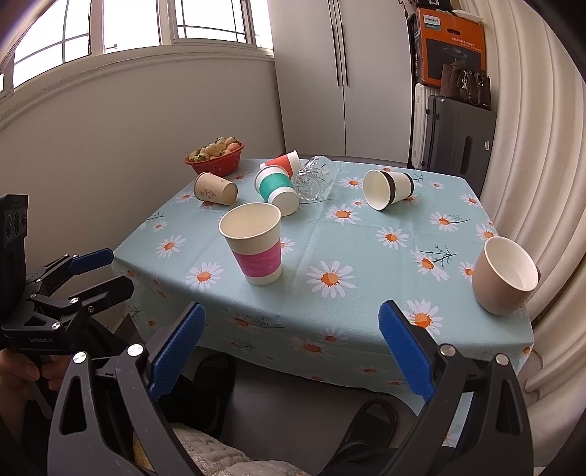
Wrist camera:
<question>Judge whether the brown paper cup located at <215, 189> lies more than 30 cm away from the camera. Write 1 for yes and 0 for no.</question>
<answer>1</answer>
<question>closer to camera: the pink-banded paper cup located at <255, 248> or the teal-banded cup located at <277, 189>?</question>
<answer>The pink-banded paper cup.</answer>
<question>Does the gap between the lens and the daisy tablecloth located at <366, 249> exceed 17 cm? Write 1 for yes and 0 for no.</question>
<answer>1</answer>
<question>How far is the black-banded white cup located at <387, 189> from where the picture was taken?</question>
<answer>About 36.2 cm.</answer>
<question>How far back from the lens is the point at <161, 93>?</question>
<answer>About 63.6 cm.</answer>
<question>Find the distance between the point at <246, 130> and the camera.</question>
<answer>About 125.7 cm.</answer>
